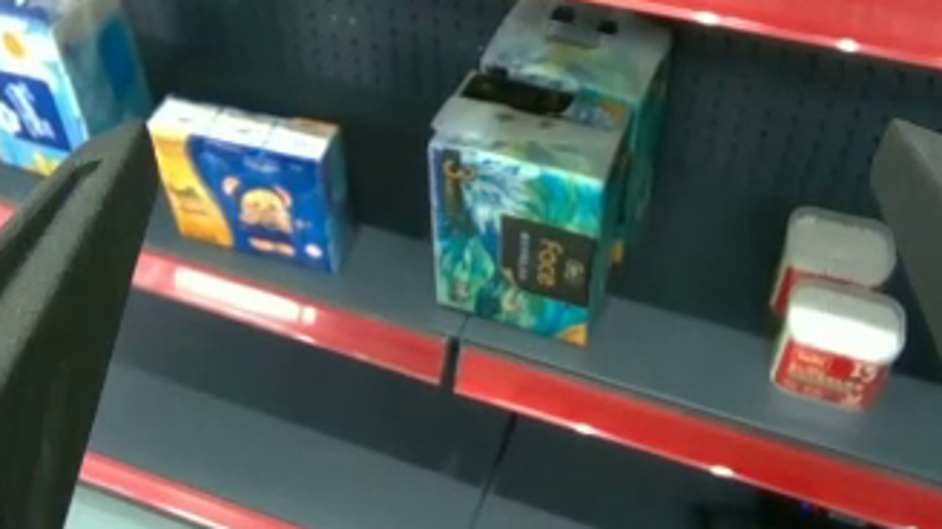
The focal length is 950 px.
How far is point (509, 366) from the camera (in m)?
0.762
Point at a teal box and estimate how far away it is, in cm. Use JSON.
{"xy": [524, 162], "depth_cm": 66.1}
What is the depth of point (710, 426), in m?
0.723
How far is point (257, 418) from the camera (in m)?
1.125
